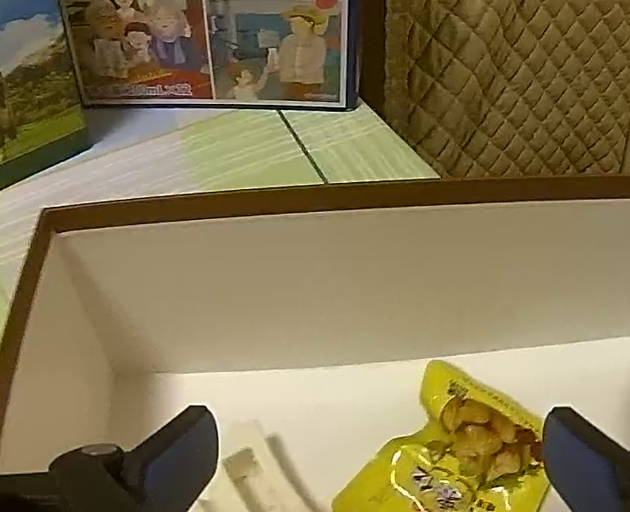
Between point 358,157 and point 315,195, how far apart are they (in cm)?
20.7

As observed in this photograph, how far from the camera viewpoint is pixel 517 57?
0.659 metres

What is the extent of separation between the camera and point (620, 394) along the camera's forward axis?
1.030ft

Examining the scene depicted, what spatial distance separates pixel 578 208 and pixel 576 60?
526 millimetres

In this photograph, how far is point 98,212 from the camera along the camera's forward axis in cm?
25.6

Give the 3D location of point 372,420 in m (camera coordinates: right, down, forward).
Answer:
(0.027, 0.080, 0.313)

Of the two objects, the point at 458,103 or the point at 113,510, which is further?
the point at 458,103

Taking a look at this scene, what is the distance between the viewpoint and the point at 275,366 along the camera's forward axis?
1.087 ft

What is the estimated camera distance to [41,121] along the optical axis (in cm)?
43.0

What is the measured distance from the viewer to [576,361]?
0.330 metres

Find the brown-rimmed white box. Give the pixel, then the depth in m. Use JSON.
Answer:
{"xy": [313, 271], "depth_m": 0.283}

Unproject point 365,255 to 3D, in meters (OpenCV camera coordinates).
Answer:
(0.021, 0.000, 0.277)

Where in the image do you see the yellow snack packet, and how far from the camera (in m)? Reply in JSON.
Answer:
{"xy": [443, 495], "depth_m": 0.255}

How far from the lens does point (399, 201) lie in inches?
10.20

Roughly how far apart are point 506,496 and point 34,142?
0.379 metres

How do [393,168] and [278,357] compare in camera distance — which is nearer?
[278,357]

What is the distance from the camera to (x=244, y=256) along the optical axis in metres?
0.273

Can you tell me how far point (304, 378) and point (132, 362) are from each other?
0.088 m

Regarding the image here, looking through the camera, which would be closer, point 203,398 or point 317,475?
point 317,475
